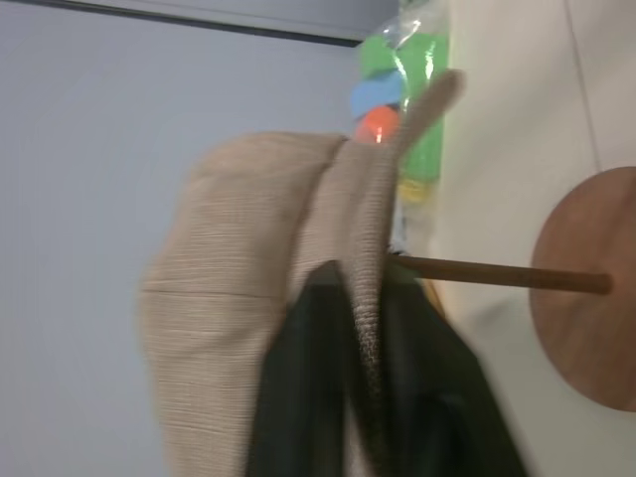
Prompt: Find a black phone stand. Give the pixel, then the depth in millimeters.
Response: I can't see the black phone stand here.

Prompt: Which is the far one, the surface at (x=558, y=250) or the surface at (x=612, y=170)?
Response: The surface at (x=558, y=250)

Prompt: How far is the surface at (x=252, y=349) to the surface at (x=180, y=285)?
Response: 33mm

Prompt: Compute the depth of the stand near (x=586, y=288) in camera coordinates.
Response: 233mm

